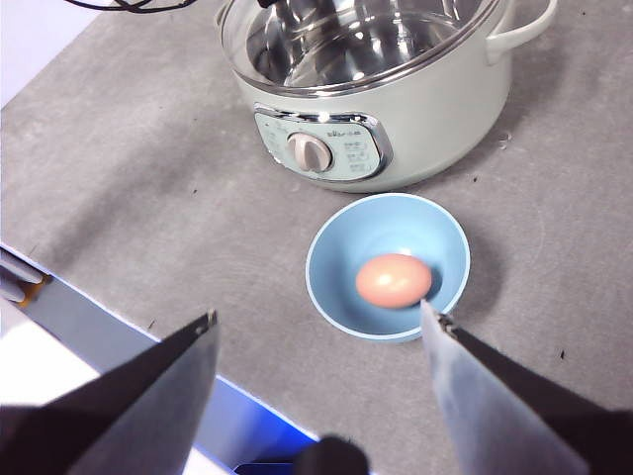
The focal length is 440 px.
- Left or right: which way must the jaws travel to line up with the blue plate at 336,287?
a: left
b: right
- b
- What's the left-right and up-down distance between where the gripper is pointing and the green steamer at 435,130?
a: right: 8.8 cm / up: 2.3 cm
b: left: 8.8 cm / down: 2.3 cm
c: left: 8.8 cm / up: 2.3 cm
d: right: 8.8 cm / down: 2.3 cm
- a
- In this wrist-cam shot, is the brown egg at 395,280 right of the fingers?
a: Yes
b: No
- a
- Forward distance along the approach axis, fingertips to the green steamer at 435,130?
a: 13.5 cm
b: 24.1 cm
- b
- Forward gap along the approach axis between gripper tips and the blue plate at 336,287?
a: 10.9 cm
b: 20.4 cm
- b
